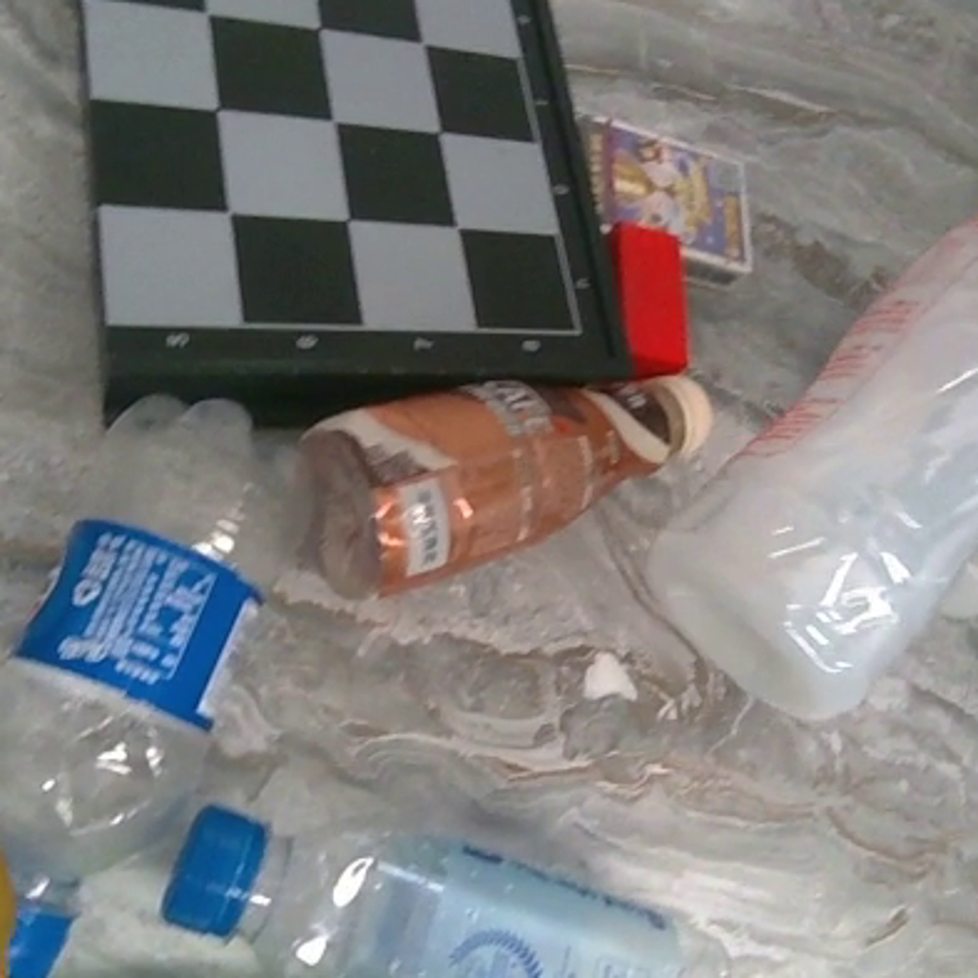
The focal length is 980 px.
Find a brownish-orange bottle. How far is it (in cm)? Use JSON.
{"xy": [431, 484], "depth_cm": 28.7}
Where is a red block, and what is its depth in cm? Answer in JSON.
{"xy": [648, 257], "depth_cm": 39.0}
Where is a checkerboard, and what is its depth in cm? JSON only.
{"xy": [344, 185], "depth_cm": 33.3}
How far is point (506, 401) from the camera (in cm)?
31.6
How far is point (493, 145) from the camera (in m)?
0.363
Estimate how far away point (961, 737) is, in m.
0.416
